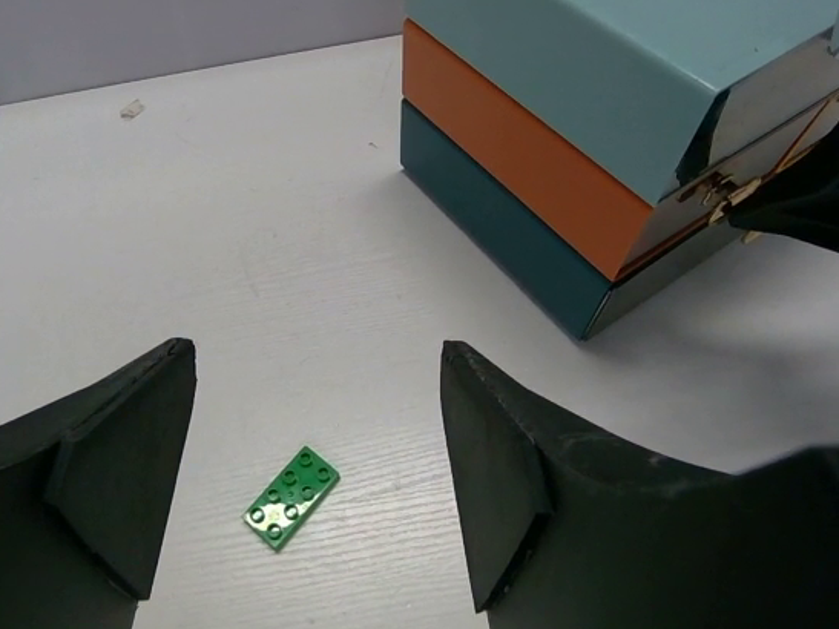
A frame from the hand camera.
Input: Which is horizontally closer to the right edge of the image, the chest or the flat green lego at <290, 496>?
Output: the chest
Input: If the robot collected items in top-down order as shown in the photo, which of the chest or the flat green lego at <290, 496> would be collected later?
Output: the flat green lego
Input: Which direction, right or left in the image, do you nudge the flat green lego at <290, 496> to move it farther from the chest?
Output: left
